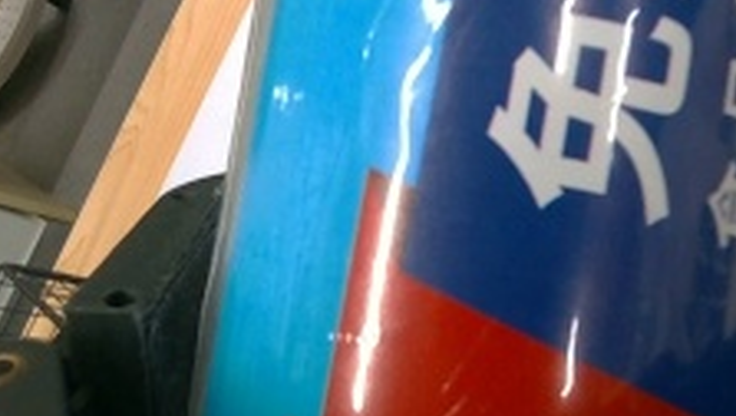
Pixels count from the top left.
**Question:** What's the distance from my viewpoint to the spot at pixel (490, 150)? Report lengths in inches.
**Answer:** 2.3 inches

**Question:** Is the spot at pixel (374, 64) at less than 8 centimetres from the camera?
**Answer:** yes

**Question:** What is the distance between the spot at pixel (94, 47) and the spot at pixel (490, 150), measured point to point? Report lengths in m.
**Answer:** 1.590 metres

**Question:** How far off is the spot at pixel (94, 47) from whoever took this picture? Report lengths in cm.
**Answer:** 150.1 centimetres

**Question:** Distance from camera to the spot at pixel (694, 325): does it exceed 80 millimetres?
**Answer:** no

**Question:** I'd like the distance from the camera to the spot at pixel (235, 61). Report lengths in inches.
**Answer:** 16.0 inches

